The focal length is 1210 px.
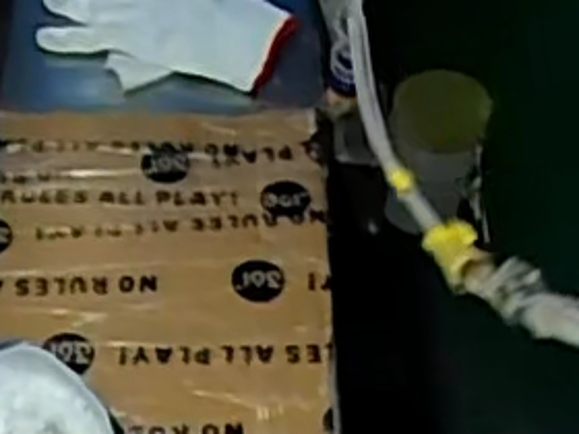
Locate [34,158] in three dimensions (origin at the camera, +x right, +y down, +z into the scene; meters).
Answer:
(-0.183, -0.042, 0.857)

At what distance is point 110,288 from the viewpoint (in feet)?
2.592

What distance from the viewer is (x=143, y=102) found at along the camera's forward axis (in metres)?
0.888

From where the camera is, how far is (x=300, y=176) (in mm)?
856

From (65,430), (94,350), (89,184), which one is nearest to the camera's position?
(65,430)

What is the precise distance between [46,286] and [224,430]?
0.522 feet

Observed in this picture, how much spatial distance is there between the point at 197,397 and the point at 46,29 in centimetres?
35.5

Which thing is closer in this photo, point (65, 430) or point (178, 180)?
point (65, 430)

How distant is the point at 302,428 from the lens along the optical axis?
0.726 m

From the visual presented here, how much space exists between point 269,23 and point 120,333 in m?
0.303

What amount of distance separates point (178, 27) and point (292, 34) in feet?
0.288

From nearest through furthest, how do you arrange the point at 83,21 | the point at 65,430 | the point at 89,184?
the point at 65,430 → the point at 89,184 → the point at 83,21

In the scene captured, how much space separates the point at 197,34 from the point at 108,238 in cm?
19.8

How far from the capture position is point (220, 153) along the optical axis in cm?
86.9

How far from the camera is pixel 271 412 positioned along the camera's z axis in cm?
73.6

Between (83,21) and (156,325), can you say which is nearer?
(156,325)

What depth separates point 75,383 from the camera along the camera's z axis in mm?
688

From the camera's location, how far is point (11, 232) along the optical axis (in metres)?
0.810

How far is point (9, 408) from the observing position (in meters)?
0.679

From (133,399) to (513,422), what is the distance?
56.4 cm

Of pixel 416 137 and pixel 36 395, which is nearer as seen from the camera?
pixel 36 395

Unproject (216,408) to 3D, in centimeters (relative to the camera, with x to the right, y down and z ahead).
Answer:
(-4.5, 11.6, 73.3)

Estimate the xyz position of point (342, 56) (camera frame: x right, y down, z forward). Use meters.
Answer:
(0.038, -0.115, 0.872)
